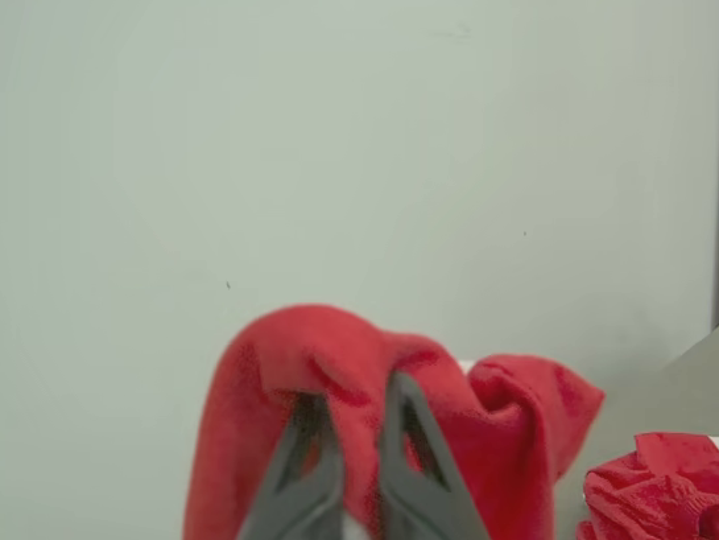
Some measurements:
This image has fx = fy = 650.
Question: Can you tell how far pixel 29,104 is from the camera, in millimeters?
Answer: about 543 millimeters

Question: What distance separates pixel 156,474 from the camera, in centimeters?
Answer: about 63.2 centimeters

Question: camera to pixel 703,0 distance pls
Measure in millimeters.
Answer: about 1440 millimeters

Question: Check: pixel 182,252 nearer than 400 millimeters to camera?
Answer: no

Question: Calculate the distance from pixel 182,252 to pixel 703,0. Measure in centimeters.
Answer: about 133.7 centimeters

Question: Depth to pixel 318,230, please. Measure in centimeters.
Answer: about 76.1 centimeters

